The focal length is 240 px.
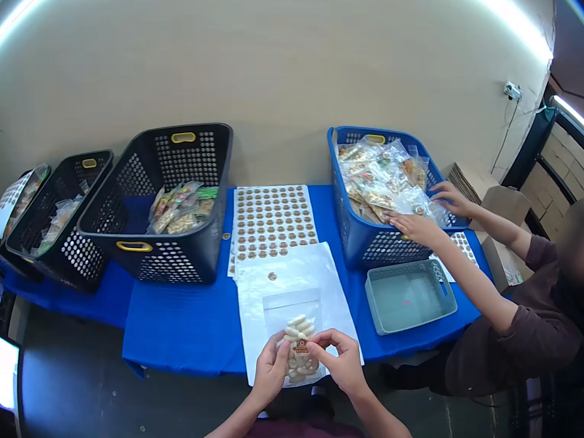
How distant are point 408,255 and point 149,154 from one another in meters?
1.081

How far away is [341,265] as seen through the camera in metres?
0.836

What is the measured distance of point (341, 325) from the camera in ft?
2.255

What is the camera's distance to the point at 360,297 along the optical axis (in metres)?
0.757

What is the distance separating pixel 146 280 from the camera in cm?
70.7

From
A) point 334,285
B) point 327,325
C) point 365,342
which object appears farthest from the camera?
point 334,285

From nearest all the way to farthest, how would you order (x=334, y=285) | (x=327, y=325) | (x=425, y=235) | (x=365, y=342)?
(x=425, y=235), (x=365, y=342), (x=327, y=325), (x=334, y=285)

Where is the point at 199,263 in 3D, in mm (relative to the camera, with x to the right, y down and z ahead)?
(-260, 125, 613)

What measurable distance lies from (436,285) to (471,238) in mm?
503

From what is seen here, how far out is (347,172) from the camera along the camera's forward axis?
33.32 inches

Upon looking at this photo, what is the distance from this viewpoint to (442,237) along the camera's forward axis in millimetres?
477

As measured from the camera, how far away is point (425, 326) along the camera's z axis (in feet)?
2.130

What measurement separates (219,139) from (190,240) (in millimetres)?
519

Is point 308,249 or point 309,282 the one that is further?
point 308,249

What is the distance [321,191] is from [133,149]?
848mm

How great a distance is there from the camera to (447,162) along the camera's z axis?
1.868 m

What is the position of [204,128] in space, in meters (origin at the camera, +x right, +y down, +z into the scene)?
(-0.339, -0.354, 0.822)

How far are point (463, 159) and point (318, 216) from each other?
174.7 centimetres

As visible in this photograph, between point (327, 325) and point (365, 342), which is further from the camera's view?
point (327, 325)

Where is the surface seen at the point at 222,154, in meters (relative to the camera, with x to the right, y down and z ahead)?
(-0.285, -0.266, 0.906)

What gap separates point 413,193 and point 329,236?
1.245 ft

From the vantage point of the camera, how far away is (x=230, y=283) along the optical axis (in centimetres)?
76.5

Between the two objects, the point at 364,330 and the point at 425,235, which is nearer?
the point at 425,235
